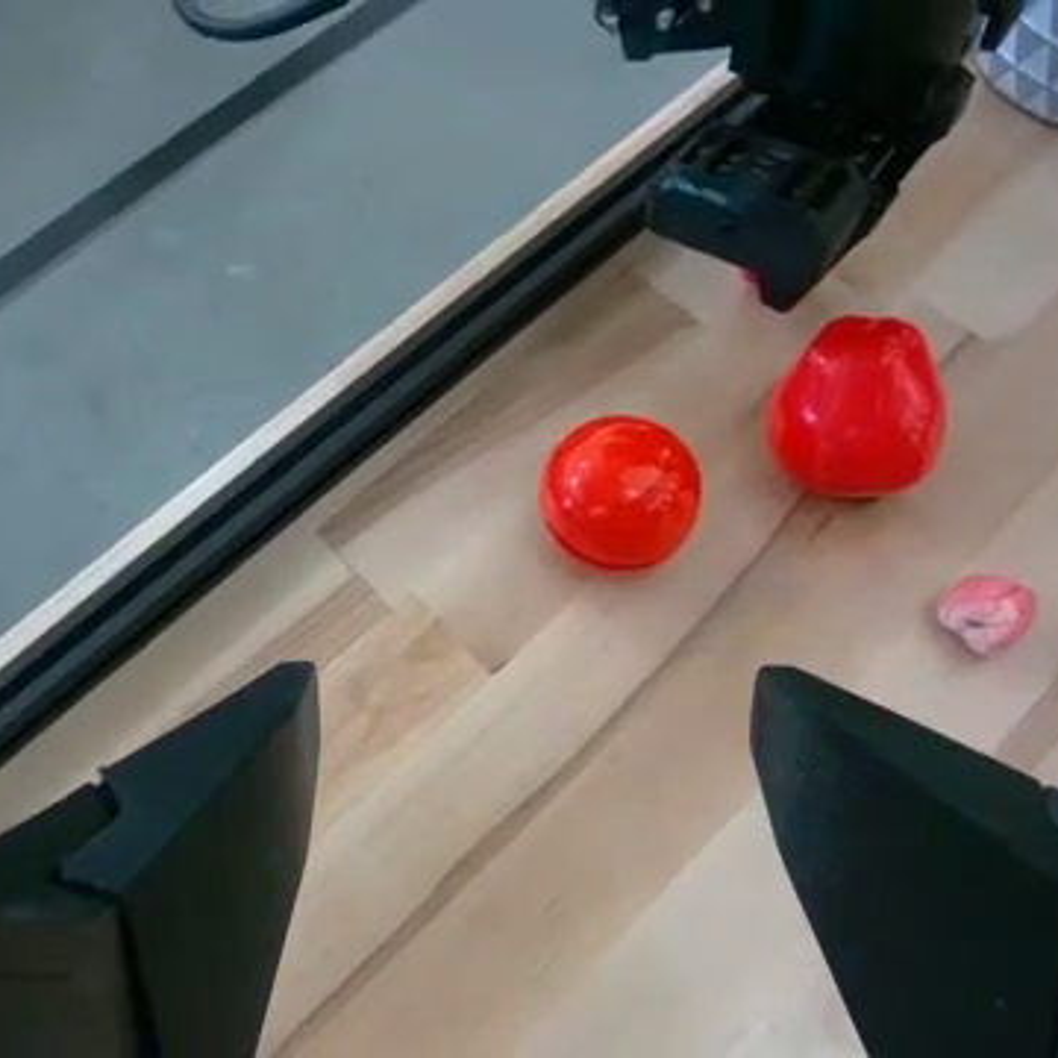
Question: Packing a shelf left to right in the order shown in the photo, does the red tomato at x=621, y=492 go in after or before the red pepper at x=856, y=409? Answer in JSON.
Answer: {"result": "before"}

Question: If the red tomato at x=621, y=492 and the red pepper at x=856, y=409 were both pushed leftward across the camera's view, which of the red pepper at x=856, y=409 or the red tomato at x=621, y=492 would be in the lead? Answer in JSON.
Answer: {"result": "the red tomato"}

